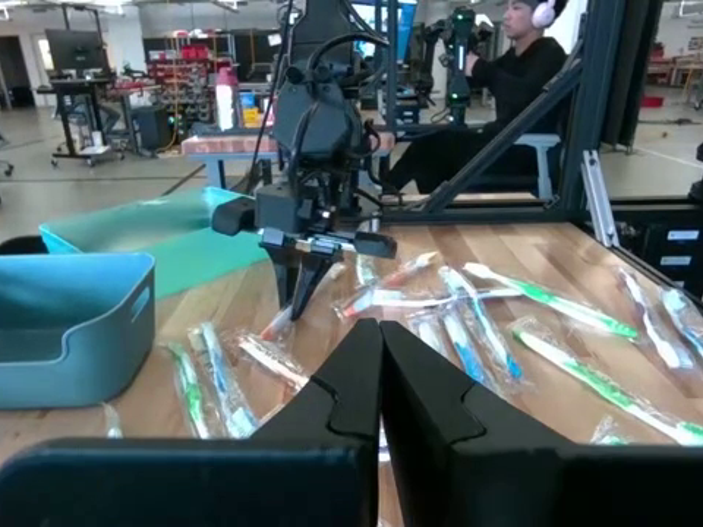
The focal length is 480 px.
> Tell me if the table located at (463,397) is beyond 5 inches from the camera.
no
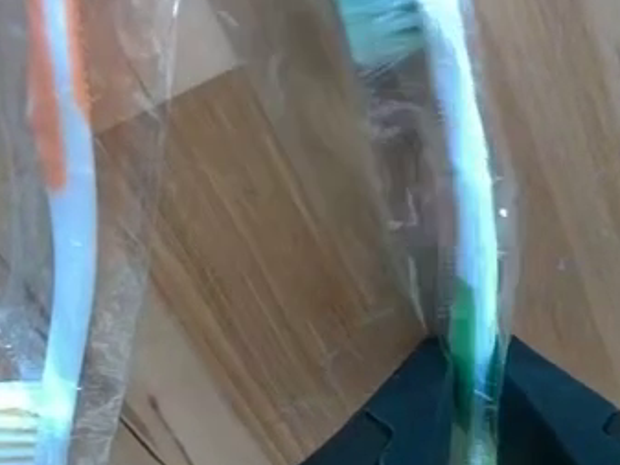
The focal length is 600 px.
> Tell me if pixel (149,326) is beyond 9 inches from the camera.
no
